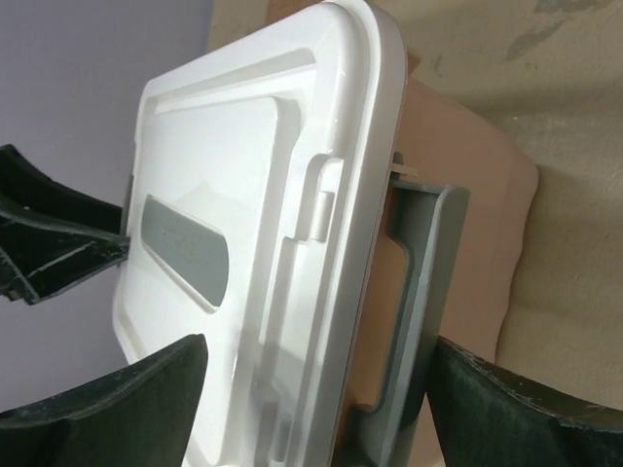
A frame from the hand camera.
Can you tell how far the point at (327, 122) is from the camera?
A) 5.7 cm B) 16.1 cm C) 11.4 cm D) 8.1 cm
C) 11.4 cm
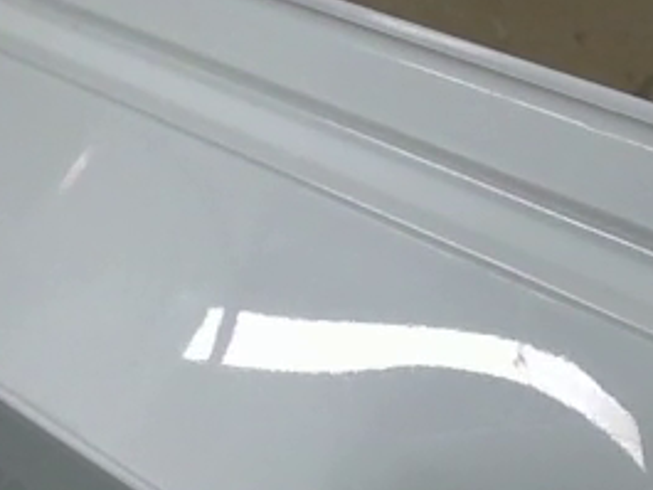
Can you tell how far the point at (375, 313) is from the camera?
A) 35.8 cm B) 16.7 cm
B) 16.7 cm
